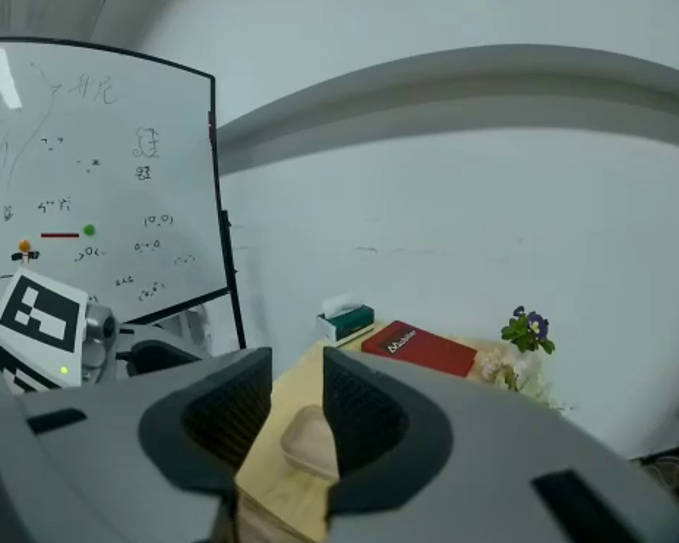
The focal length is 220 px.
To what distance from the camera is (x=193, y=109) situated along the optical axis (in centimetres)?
52.9

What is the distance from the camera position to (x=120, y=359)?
4.82 inches

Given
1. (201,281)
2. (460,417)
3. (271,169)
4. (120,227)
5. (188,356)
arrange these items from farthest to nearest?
(271,169) > (201,281) > (120,227) > (188,356) > (460,417)

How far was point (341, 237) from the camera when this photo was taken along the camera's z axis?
2.357 ft

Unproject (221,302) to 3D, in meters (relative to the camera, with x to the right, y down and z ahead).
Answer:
(-0.616, 0.177, 1.070)

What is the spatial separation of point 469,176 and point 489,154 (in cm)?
8.0

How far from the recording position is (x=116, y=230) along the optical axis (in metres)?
0.402

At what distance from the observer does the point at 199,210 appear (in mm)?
629

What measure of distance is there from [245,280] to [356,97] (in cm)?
86.5

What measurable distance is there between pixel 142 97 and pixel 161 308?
66.3 centimetres

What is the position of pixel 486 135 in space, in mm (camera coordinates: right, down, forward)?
(397, -334, 473)

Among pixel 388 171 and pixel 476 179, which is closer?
pixel 476 179

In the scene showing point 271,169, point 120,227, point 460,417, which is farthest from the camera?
point 271,169

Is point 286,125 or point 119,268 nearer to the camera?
point 119,268

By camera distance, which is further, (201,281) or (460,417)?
(201,281)

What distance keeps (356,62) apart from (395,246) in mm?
507

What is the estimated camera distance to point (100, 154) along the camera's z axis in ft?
1.044

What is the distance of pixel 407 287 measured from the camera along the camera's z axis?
2.208ft

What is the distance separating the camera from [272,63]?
0.476 metres

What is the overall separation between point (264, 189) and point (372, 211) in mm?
440

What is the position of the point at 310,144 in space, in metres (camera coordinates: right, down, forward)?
(-0.086, -0.428, 0.666)

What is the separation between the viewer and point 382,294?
714 millimetres

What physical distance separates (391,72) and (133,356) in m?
0.704
